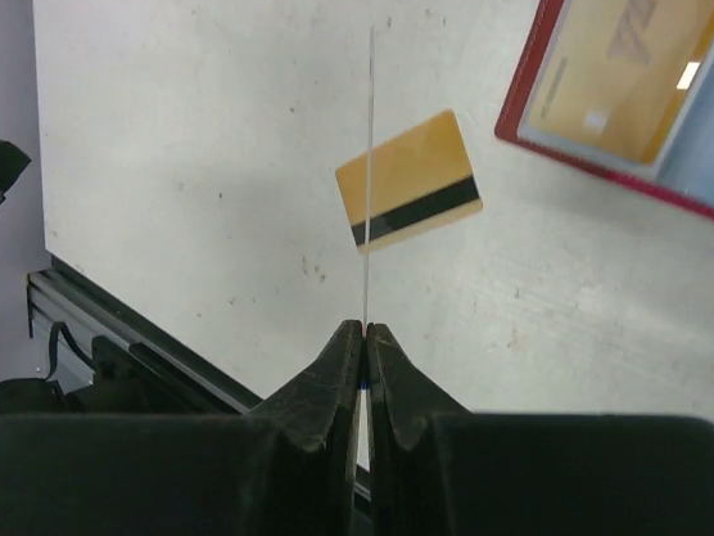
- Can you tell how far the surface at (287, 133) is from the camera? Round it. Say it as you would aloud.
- thirty-three centimetres
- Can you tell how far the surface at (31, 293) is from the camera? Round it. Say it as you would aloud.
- sixty-seven centimetres
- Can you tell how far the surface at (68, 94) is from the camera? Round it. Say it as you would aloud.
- fifty-two centimetres
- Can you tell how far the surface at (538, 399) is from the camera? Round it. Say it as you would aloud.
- twenty-four centimetres
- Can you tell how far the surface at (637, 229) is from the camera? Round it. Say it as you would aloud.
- twenty centimetres
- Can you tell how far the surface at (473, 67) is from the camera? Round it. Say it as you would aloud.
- twenty-four centimetres
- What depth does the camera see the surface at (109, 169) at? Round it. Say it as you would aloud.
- forty-nine centimetres
